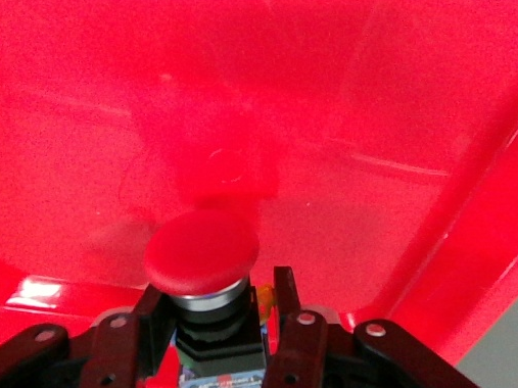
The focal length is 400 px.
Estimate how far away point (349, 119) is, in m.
0.15
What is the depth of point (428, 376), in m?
0.09
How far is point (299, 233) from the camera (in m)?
0.18
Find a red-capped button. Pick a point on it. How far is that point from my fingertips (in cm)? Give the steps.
Where the fingertips would meet: pixel (225, 306), depth ≈ 16.4 cm
Red-capped button: pixel (204, 249), depth ≈ 13.4 cm
Forward = object depth - fingertip depth = 13.4 - 16.4 = -3.0 cm
Right of the fingertips ≈ -0.5 cm
Down from the fingertips ≈ -3.1 cm
Straight-line distance = √(forward² + right² + down²) = √((-3.0)² + (-0.5)² + (-3.1)²) = 4.3 cm
